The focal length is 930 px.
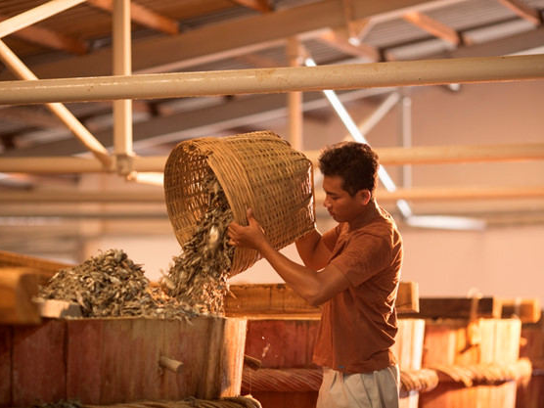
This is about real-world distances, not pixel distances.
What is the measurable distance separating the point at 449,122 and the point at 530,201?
1.85 meters

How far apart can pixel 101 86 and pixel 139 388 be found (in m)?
2.76

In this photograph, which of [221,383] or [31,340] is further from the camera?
[221,383]

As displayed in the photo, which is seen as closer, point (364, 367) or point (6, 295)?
point (6, 295)

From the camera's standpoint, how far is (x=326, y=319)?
3.52 m

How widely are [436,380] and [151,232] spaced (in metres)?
13.5

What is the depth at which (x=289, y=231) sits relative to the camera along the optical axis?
12.0 feet

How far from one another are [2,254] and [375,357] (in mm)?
1552

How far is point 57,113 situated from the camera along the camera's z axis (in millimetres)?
7242

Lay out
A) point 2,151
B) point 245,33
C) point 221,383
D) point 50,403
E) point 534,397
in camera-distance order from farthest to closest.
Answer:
point 2,151
point 245,33
point 534,397
point 221,383
point 50,403

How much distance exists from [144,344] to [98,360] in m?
0.16

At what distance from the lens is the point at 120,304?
3.07 metres

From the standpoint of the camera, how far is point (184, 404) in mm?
2980

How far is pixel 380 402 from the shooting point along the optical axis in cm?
345

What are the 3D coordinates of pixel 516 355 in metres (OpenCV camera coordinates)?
(1.66, 1.03, 6.35)

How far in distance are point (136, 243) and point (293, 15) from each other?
9.34 meters

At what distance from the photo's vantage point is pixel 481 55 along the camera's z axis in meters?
12.6

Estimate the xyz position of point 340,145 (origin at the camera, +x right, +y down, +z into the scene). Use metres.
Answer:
(0.26, -0.22, 3.51)

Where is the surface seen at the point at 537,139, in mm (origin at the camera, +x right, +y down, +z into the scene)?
(4149, -1009, 14620)

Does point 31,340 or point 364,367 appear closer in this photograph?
point 31,340

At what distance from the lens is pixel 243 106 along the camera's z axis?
1358 centimetres

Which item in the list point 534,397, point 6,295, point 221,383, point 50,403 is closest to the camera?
point 6,295

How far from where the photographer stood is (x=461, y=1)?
10522 mm
